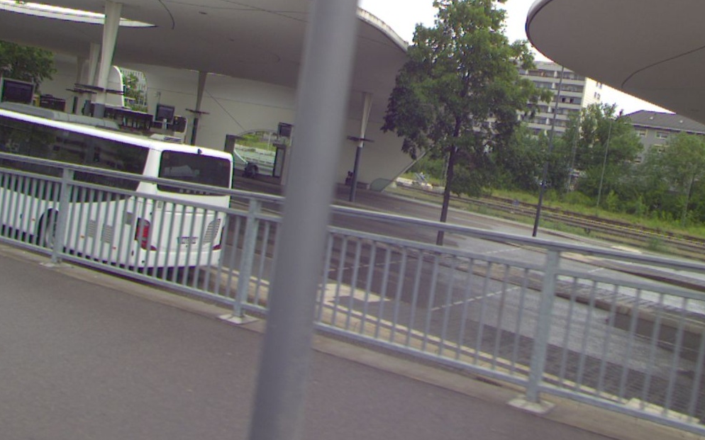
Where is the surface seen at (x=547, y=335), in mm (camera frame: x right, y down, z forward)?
(4956, 2816, 17580)

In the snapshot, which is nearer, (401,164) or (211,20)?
(211,20)

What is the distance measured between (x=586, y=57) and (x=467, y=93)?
777 cm

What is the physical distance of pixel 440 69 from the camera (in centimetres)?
2516

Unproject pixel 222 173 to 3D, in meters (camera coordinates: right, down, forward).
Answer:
(-3.08, -1.08, 17.01)

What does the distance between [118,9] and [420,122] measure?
10635 mm

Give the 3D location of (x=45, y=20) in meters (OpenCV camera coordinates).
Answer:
(-16.30, -10.24, 38.15)

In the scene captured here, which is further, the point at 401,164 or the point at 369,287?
the point at 401,164

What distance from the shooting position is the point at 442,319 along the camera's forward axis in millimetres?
17013

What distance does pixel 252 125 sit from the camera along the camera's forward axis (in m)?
62.1

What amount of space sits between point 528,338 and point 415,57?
12.8 m

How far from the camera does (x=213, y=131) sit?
213 feet

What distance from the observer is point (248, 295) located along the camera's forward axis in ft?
55.2

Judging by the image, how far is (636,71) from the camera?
693 inches

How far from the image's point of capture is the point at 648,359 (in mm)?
16651

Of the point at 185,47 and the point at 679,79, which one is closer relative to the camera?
the point at 679,79

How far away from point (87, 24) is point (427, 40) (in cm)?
1975

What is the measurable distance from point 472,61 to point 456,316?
1016cm

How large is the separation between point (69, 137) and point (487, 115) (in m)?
13.6

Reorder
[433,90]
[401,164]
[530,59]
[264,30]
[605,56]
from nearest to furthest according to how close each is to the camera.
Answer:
1. [605,56]
2. [264,30]
3. [433,90]
4. [530,59]
5. [401,164]

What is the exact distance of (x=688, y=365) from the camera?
16566mm

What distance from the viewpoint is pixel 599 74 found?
2030 centimetres

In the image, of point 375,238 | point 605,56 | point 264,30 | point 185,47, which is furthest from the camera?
point 185,47
